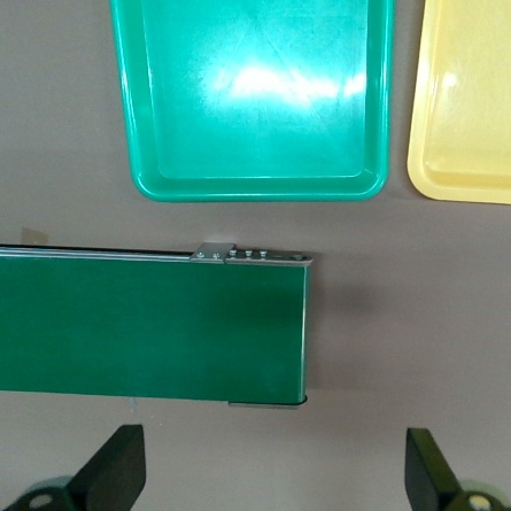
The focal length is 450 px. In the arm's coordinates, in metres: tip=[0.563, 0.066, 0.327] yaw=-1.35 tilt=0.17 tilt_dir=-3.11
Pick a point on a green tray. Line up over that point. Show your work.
Green tray: pixel (255, 98)
Going straight down, the gripper lands at: (302, 262)
Offset right in the picture ≈ -0.046 m
Offset up in the picture ≈ 0.152 m
Picture right, in the arm's axes = (cos(yaw), sin(yaw)) = (cos(-1.35), sin(-1.35)) = (0.219, -0.976)
Picture up, in the arm's axes = (-sin(yaw), cos(yaw)) = (0.976, 0.219)
Move = offset right × picture right + offset up × picture up = -0.046 × (0.219, -0.976) + 0.152 × (0.976, 0.219) = (0.138, 0.078) m
Goal = tip + move = (0.563, 0.066) + (0.138, 0.078) = (0.701, 0.144) m
Length of the move = √(0.138² + 0.078²) = 0.159 m
Lined up to begin with (within 0.02 m)? 0.159 ≥ 0.02, so no
